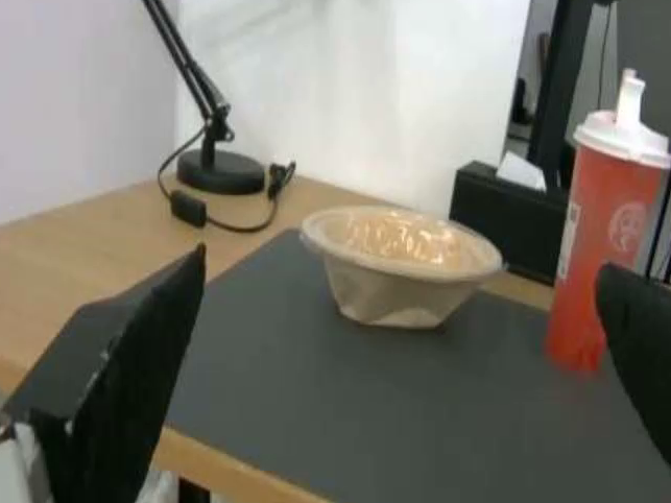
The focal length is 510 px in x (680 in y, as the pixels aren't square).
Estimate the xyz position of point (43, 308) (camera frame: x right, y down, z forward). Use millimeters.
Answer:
(-258, 38, 455)

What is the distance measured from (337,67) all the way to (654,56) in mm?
1489

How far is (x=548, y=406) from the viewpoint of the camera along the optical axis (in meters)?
0.440

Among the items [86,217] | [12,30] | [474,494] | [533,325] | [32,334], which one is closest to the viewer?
[474,494]

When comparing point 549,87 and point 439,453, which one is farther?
point 549,87

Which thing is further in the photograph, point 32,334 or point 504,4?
point 504,4

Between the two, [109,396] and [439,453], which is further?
[439,453]

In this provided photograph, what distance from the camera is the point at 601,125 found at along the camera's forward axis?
1.548 ft

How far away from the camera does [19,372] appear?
386mm

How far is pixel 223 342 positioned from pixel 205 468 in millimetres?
121

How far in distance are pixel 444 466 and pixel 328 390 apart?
0.348 ft

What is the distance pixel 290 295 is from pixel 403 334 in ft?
0.409

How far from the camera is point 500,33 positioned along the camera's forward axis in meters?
0.858

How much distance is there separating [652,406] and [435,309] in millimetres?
405

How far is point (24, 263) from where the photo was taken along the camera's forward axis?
0.518 metres

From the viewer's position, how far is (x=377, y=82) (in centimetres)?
94.6

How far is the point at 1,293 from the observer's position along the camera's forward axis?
1.524ft

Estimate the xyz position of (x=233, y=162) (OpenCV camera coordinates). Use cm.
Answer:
(-17.5, -11.5, 88.5)

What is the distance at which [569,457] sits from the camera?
382 millimetres

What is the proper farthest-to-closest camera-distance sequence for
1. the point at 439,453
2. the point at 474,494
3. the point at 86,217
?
the point at 86,217 → the point at 439,453 → the point at 474,494

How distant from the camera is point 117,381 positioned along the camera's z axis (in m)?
0.092

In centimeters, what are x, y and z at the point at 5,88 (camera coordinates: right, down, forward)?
(-59.8, -22.2, 94.6)

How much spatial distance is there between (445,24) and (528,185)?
10.93 inches
